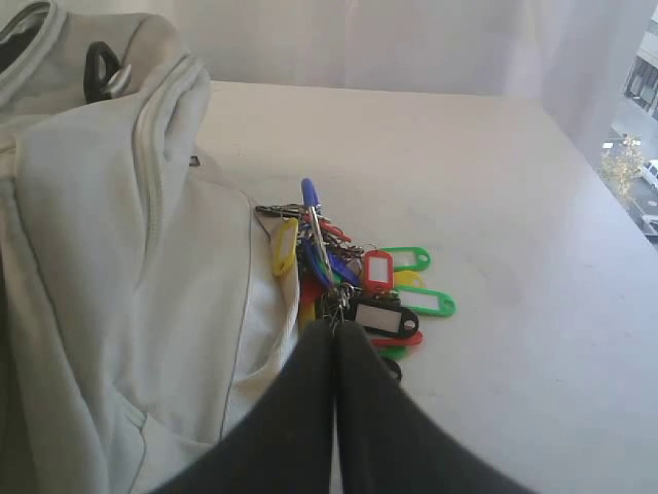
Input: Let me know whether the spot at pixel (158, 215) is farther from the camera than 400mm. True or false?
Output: False.
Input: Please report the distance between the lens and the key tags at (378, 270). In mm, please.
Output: 374
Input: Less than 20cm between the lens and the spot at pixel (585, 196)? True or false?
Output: False.
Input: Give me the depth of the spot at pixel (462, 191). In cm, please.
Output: 49.6
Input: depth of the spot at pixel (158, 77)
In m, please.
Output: 0.263
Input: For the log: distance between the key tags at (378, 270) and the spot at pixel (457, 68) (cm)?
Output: 50.0
